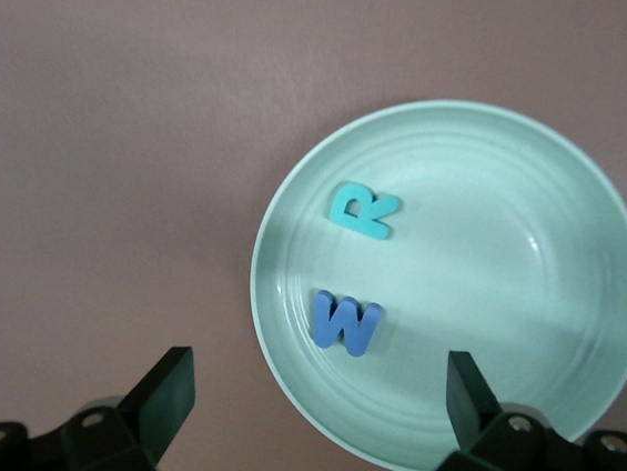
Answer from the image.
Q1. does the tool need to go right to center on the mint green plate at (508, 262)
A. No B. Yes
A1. B

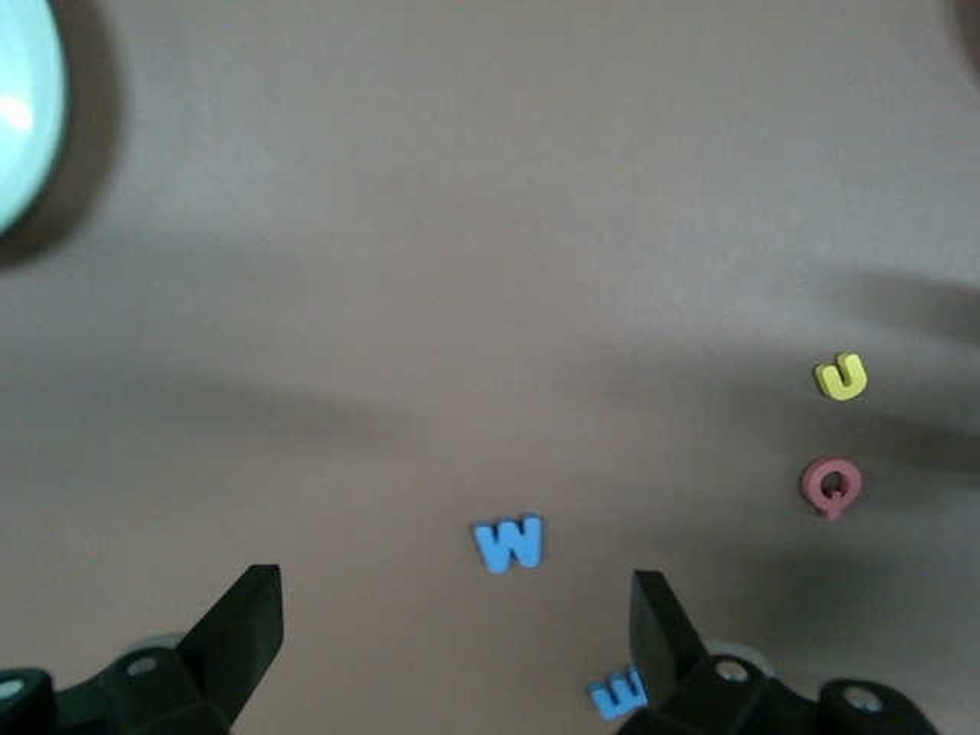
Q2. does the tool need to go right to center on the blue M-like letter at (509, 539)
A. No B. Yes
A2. B

